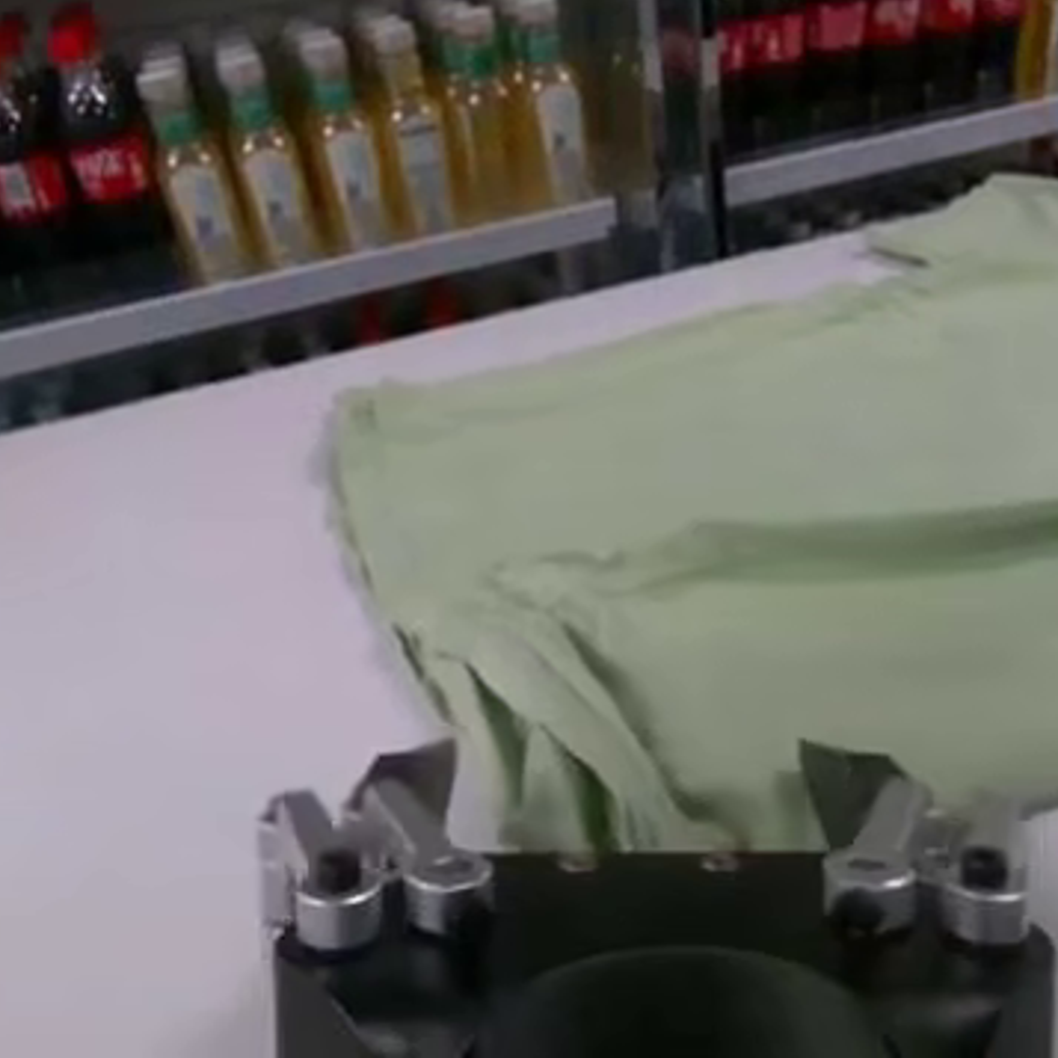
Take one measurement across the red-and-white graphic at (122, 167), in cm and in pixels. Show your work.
Real span ≈ 6.5 cm
Endpoints: (78, 179), (150, 161)
Apparent span = √((150 − 78)² + (179 − 161)²) = 74 px
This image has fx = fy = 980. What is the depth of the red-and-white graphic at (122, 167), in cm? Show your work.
Depth = focal length × real span ÷ apparent span = 980 × 6.5 ÷ 74 = 86.1 cm
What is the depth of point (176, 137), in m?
0.885
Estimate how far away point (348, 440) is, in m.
0.450
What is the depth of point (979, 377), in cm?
43.2
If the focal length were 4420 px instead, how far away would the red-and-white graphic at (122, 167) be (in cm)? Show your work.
Depth = focal length × real span ÷ apparent span = 4420 × 6.5 ÷ 74 = 388.2 cm
